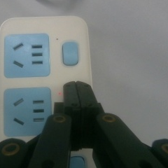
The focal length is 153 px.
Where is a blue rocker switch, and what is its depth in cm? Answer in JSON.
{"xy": [70, 53], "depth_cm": 11.5}
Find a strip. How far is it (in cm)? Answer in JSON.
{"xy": [45, 26], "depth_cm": 11.9}
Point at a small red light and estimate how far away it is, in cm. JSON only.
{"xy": [59, 93], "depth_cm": 11.2}
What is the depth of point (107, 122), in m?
0.069
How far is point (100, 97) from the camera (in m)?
0.142
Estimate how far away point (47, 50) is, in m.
0.116
